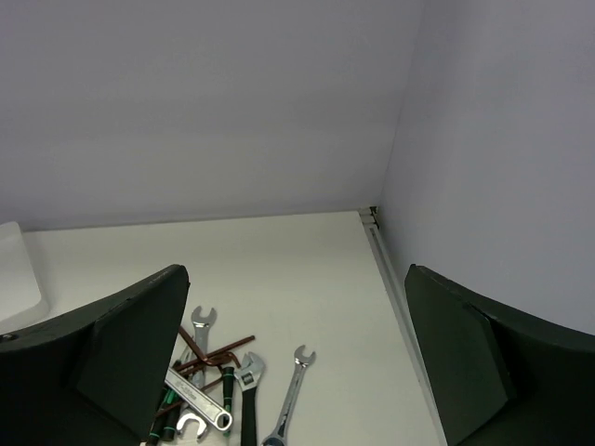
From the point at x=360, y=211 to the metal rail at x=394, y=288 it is 235 mm.
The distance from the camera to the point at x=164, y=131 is 702 mm.
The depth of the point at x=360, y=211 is 890 mm.
